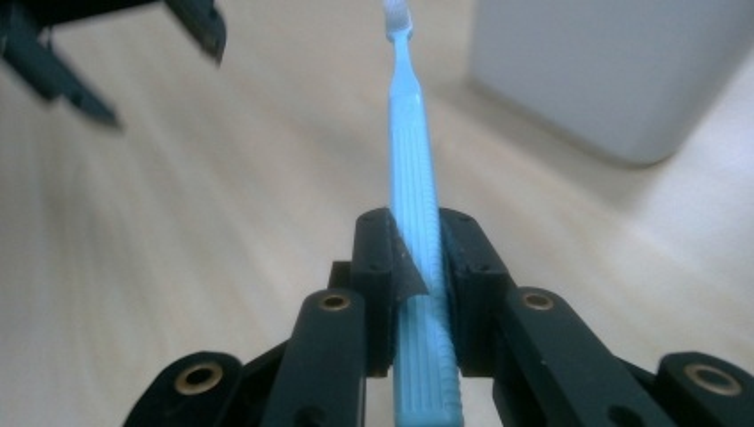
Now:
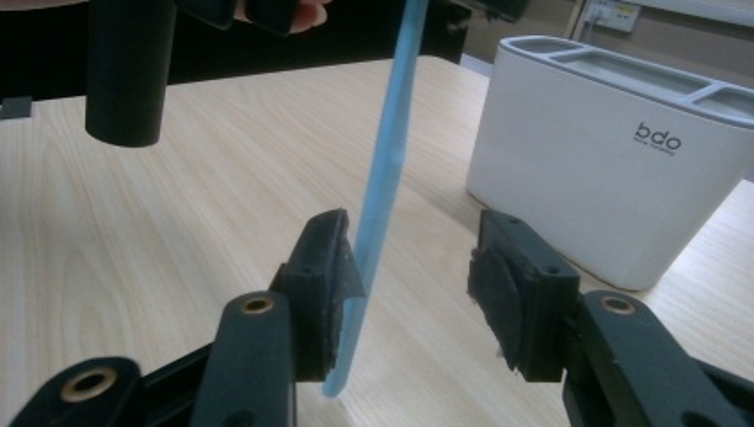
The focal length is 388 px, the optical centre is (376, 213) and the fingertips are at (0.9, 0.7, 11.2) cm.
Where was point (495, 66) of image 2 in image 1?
out of view
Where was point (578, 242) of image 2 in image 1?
[582, 120]
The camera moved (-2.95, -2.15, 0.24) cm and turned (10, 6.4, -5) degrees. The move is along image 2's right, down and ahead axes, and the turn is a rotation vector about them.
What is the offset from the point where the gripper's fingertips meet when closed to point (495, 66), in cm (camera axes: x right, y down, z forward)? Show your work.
In image 1: out of view, so can't triangulate
Depth ≈ 24.8 cm
Right of the camera = (x − centre x) × depth ÷ focal length = (495 − 376) × 24.8 ÷ 388 = 7.6 cm
Down from the camera = (y − centre y) × depth ÷ focal length = (66 − 213) × 24.8 ÷ 388 = -9.4 cm
From the fingertips = (right, down, depth) − fingertips = (7.6, -9.4, 24.8) − (0.9, 0.7, 11.2) = (6.7, -10.1, 13.6) cm
Between the fingers? no
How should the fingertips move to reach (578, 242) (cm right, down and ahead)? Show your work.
In image 1: (582, 120)
Lens distortion: small
Without the rotation = (582, 120) rotated by (-10, -6.4, 5) degrees = (529, 207)
Parallax in x = 529 − 578 = -49 px
Pixels from centre = 529 − 376 = 153 px
Depth = (focal length × move right − pixels from centre × move ahead) ÷ parallax = (388 × (-2.95) − 153 × 0.24) ÷ (-49) = (-1144.6 − 36.72) ÷ (-49) = -1181.32 ÷ (-49) = 24.1 cm
Right of the camera ≈ 12.7 cm
Down from the camera ≈ 1.9 cm
From the fingertips = (right, down, depth) − fingertips = (12.7, 1.9, 24.1) − (0.9, 0.7, 11.2) = (11.8, 1.2, 12.9) cm
Between the fingers? no
